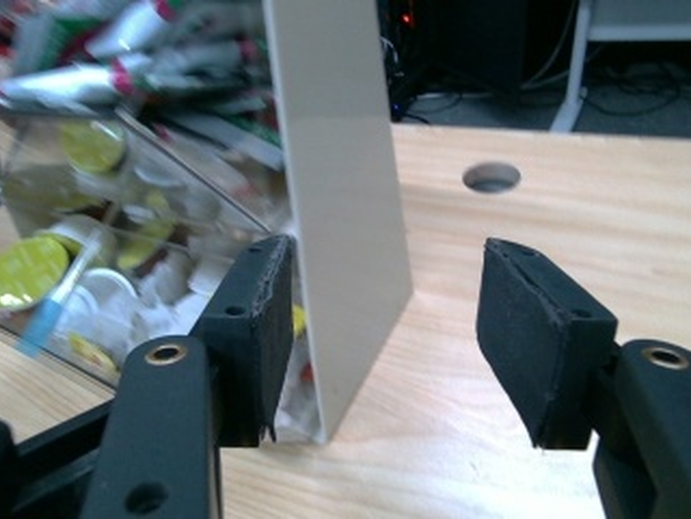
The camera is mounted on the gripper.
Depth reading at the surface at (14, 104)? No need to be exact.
About 16 centimetres.
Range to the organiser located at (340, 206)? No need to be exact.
That's 22 centimetres.
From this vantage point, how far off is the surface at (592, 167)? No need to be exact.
That's 40 centimetres.
